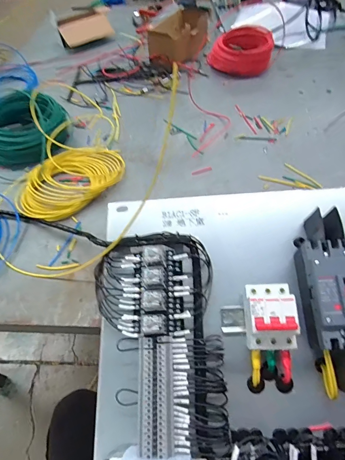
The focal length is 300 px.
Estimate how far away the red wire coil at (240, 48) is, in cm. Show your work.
Endpoints: (207, 55), (271, 55)
Physical span ≈ 18.8 cm
Apparent span = 271 − 207 = 64 px
Depth = focal length × physical span ÷ apparent span = 300 × 18.8 ÷ 64 = 88.1 cm
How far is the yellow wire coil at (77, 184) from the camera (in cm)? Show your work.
Endpoints: (20, 212), (115, 151)
Physical span ≈ 23.3 cm
Apparent span = √((115 − 20)² + (212 − 151)²) = 113 px
Depth = focal length × physical span ÷ apparent span = 300 × 23.3 ÷ 113 = 61.9 cm
